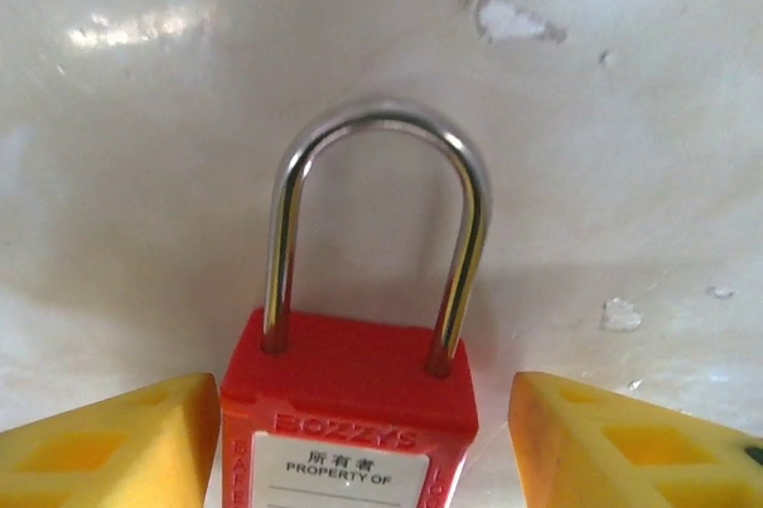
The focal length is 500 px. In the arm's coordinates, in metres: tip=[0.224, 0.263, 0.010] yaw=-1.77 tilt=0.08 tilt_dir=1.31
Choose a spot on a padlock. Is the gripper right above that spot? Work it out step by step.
Padlock: pixel (352, 414)
Where the gripper would land: (363, 398)
Offset right in the picture ≈ 0.000 m
Offset up in the picture ≈ 0.011 m, ignoring height (the point only appears below the landing spot because of the viewpoint)
Picture right, in the arm's axes = (cos(yaw), sin(yaw)) = (cos(-1.77), sin(-1.77)) = (-0.198, -0.980)
Picture up, in the arm's axes = (-sin(yaw), cos(yaw)) = (0.980, -0.198)
Move = offset right · picture right + offset up · picture up = 0.000 · (-0.198, -0.980) + 0.011 · (0.980, -0.198) = (0.011, -0.002) m
New position = tip + move = (0.224, 0.263) + (0.011, -0.002) = (0.235, 0.261) m
Distance to move = √(0.011² + (-0.002)²) = 0.011 m
Lined up (within 0.02 m)? 0.011 < 0.02, so yes
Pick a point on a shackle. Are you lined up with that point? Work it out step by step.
Shackle: pixel (372, 114)
Where the gripper would land: (363, 398)
Offset right in the picture ≈ 0.001 m
Offset up in the picture ≈ 0.053 m
Picture right, in the arm's axes = (cos(yaw), sin(yaw)) = (cos(-1.77), sin(-1.77)) = (-0.198, -0.980)
Picture up, in the arm's axes = (-sin(yaw), cos(yaw)) = (0.980, -0.198)
Move = offset right · picture right + offset up · picture up = 0.001 · (-0.198, -0.980) + 0.053 · (0.980, -0.198) = (0.052, -0.011) m
New position = tip + move = (0.224, 0.263) + (0.052, -0.011) = (0.276, 0.252) m
Distance to move = √(0.052² + (-0.011)²) = 0.053 m
Lined up (within 0.02 m)? 0.053 ≥ 0.02, so no
